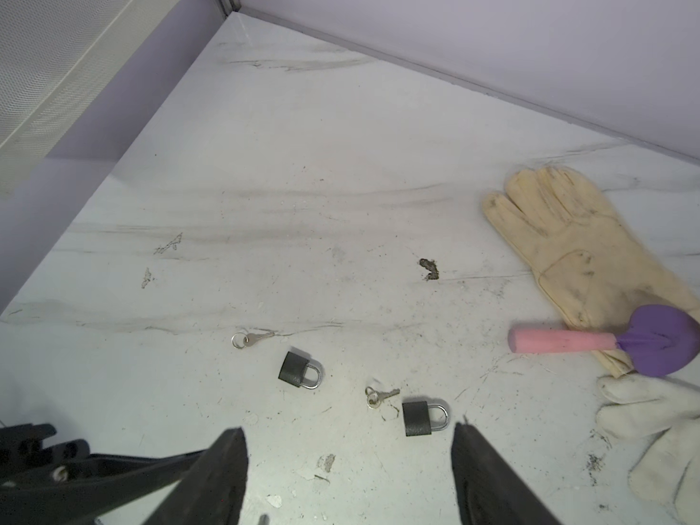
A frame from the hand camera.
To bring the tool in line with the cream glove near [597, 275], nudge it right.
For the fingertips to be even with the cream glove near [597, 275], the arm must advance 268 millimeters.
